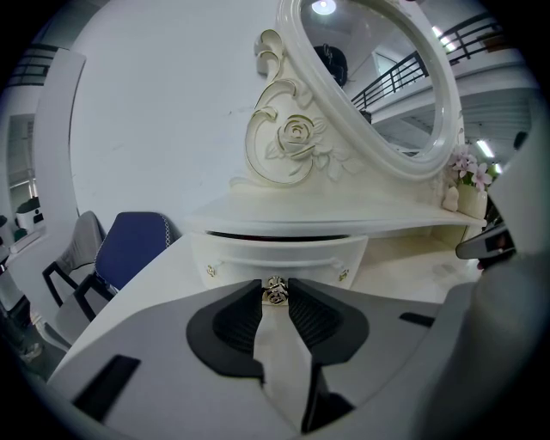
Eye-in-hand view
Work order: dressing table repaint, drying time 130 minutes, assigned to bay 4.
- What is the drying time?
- 130 minutes
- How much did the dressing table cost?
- The photo can't show what the dressing table cost.
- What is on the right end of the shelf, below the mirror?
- It is a light-coloured pot with pink flowers.
- Which sits in front relative to the camera, point [175, 215] or the small curved drawer at [284, 254]?
- The small curved drawer at [284, 254].
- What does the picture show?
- A wide-angle view from a gripper facing a white dressing table with a mirror, a drawer and carved rose decoration, with chairs off to the left.
- At what distance from the camera does point [299, 113] appear? [centimeters]
- 17.3 cm.
